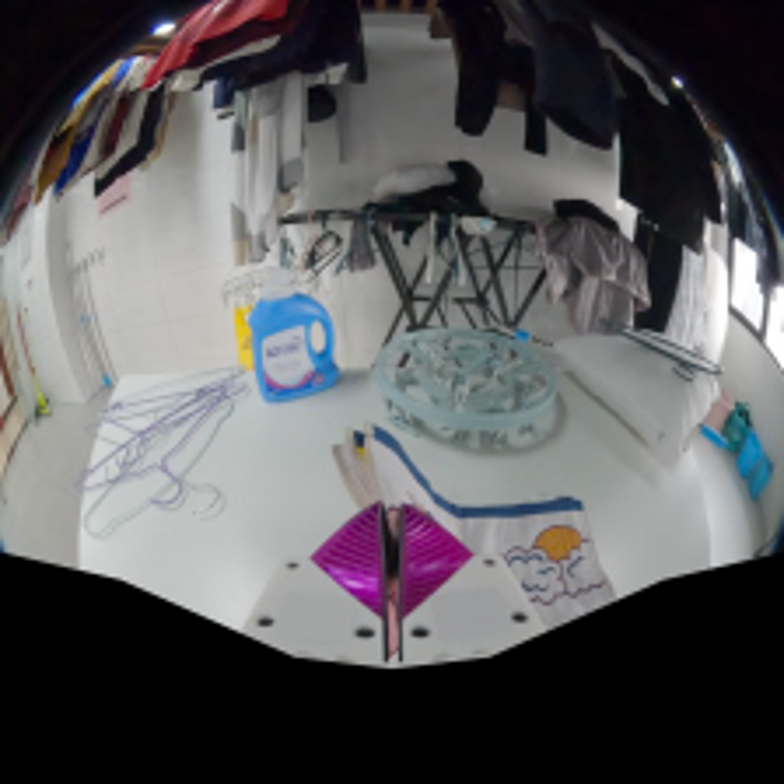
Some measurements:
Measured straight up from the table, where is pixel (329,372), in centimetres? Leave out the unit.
3.0
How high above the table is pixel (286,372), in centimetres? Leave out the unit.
5.6
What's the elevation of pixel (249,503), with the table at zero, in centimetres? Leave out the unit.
0.0
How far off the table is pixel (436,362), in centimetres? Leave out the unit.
5.0
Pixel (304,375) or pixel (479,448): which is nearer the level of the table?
pixel (479,448)
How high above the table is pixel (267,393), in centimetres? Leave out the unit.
1.8
